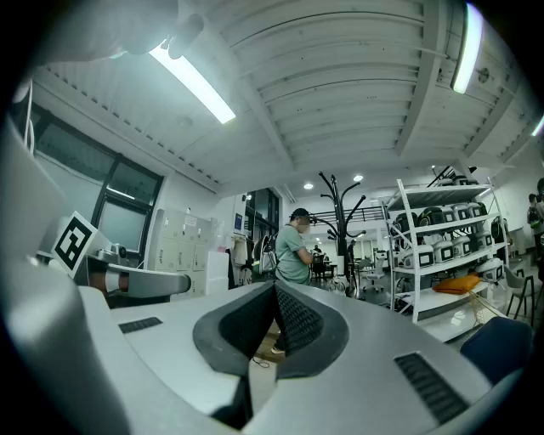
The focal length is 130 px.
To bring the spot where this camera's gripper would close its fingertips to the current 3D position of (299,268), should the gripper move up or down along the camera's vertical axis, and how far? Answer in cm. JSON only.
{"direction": "down", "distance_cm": 42.9}

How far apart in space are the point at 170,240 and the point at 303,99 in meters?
2.57

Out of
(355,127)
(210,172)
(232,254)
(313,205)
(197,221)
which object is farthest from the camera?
(313,205)

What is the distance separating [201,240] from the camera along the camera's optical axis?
206.8 cm

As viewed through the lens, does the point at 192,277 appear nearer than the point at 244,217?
Yes

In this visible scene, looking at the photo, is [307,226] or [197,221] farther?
[197,221]

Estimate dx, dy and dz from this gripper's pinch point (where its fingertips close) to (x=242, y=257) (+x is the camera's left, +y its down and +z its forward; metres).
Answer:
(0.818, 1.000, 3.163)

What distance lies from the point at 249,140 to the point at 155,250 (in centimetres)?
210.9

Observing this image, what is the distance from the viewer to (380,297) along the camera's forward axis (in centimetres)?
198.4

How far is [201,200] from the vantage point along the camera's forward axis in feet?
8.74

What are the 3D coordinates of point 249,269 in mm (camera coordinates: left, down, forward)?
(686, 1479, 3437)

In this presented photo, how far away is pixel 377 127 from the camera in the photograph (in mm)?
1305

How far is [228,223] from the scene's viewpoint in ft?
11.09

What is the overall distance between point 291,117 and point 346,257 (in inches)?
66.93

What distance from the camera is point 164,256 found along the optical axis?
57.80 inches

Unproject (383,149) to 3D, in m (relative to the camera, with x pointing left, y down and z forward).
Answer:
(-1.900, -1.167, 1.665)

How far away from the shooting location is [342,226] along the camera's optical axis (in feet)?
2.17

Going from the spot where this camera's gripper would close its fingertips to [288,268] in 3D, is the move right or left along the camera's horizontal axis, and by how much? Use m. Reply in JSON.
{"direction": "right", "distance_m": 0.146}

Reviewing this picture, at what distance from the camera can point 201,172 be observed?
2.54 metres

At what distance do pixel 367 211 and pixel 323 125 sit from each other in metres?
5.77

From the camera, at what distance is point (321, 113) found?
4.274 ft

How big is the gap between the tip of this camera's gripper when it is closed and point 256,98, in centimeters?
163.9

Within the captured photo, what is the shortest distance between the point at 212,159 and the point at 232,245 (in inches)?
79.58

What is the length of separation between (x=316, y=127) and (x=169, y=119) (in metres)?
2.08

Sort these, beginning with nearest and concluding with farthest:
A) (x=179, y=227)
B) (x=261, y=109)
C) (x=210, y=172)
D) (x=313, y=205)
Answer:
(x=261, y=109) < (x=179, y=227) < (x=210, y=172) < (x=313, y=205)

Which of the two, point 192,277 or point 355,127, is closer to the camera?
point 355,127

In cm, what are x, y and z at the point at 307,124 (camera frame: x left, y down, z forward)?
(-45.2, -125.8, 148.8)
